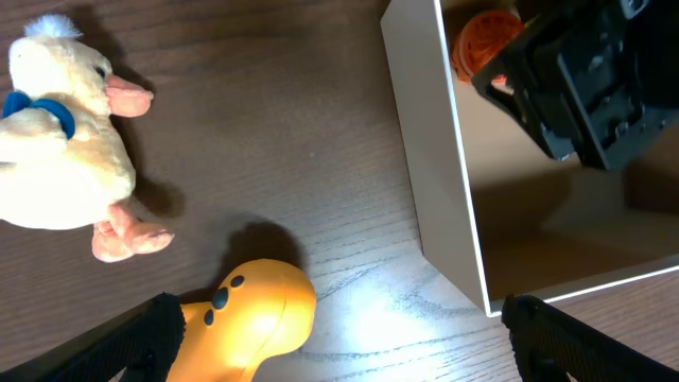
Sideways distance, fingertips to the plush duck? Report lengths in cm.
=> left: 15.3
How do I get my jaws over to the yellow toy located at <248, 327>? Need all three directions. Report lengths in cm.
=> left: 5.5, down: 9.0, forward: 7.8
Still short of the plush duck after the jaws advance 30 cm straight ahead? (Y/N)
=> N
